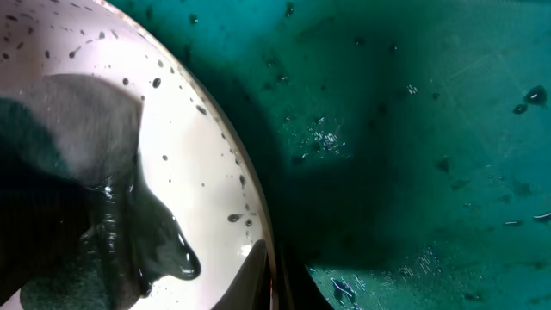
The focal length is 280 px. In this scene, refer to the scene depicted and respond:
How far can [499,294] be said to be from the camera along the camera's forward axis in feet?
0.252

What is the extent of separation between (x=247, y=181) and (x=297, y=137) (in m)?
0.021

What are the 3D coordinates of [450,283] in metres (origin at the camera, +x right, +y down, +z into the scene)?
(0.052, 0.038, 0.080)

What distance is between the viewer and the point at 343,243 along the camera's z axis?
0.089m

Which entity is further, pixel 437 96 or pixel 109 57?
pixel 109 57

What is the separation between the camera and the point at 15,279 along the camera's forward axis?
0.094m

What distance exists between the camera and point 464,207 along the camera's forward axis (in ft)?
0.244

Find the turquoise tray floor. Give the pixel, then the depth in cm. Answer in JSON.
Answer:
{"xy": [413, 129], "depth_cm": 7.4}

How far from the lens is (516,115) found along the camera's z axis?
0.066 metres

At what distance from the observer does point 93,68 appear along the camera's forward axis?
97 mm

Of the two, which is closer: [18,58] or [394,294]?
[394,294]

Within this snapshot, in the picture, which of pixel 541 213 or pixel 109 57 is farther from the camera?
pixel 109 57

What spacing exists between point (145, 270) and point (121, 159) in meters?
0.045

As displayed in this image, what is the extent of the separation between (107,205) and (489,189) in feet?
0.410

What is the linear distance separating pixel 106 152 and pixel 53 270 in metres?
0.060

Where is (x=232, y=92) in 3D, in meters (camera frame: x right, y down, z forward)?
(-0.013, -0.020, 0.090)

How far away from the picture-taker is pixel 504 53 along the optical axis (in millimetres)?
64

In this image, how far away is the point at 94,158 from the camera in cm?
10.3
